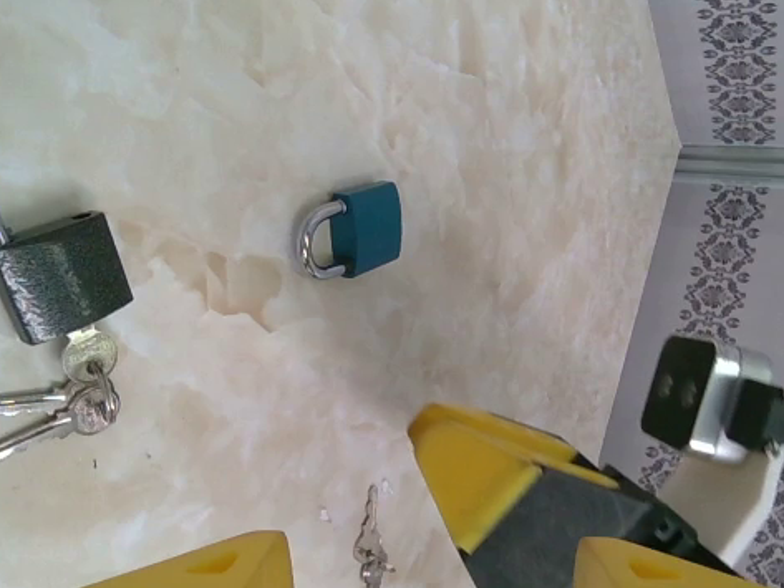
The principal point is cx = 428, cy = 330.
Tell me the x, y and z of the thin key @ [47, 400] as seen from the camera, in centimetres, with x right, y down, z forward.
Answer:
(-11.2, 2.1, 19.0)
